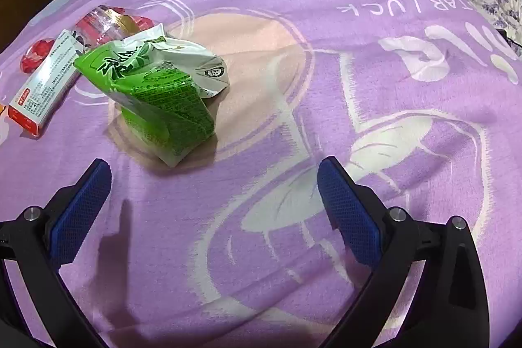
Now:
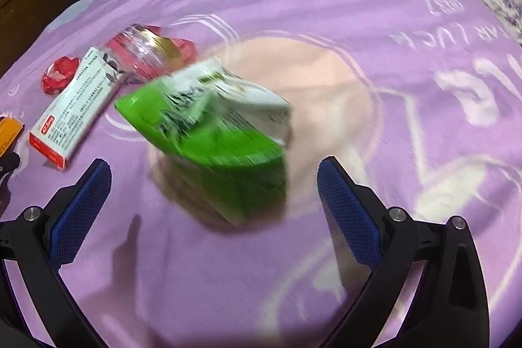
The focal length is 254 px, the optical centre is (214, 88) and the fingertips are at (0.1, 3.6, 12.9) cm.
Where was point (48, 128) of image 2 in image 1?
[24, 99]
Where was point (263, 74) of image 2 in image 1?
[210, 43]
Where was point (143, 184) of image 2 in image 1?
[100, 140]
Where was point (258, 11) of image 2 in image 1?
out of view
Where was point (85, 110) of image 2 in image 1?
[57, 82]
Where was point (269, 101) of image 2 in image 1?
[199, 53]
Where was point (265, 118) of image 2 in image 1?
[200, 72]
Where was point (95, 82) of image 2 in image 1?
[66, 58]
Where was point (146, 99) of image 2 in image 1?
[96, 53]
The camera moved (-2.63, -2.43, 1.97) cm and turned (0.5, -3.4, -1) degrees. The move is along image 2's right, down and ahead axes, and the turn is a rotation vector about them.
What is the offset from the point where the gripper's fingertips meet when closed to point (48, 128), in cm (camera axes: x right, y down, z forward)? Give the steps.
In image 1: (24, 99)
Lens distortion: too large to triangulate
Depth by eye ~ 17.4 cm
Right of the camera ~ -13.6 cm
Down from the camera ~ 3.3 cm
Offset = (right, down, depth) - fingertips = (-13.6, 3.3, 17.4) - (0.1, 3.6, 12.9) = (-13.7, -0.3, 4.5) cm
Would closing now pinch that exact spot? no
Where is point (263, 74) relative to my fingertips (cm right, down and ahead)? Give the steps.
In image 1: (210, 43)
Lens distortion: small
With the camera's turn undone = (210, 43) rotated by (-0.5, 3.4, 1) degrees = (226, 45)
Disparity in x = 226 - 263 = -37 px
Pixels from centre = 226 - 214 = 12 px
Depth = (focal length * move right - pixels from centre * move ahead) / disparity = (254 * (-2.63) - 12 * 1.97) / (-37) = (-668.02 - 23.64) / (-37) = -691.66 / (-37) = 18.7 cm
Right of the camera = (x - centre x) * depth / focal length = (263 - 214) * 18.7 / 254 = 3.6 cm
Down from the camera = (y - centre y) * depth / focal length = (74 - 88) * 18.7 / 254 = -1.0 cm
Offset = (right, down, depth) - fingertips = (3.6, -1.0, 18.7) - (0.1, 3.6, 12.9) = (3.5, -4.6, 5.8) cm
Would closing now pinch that exact spot? no
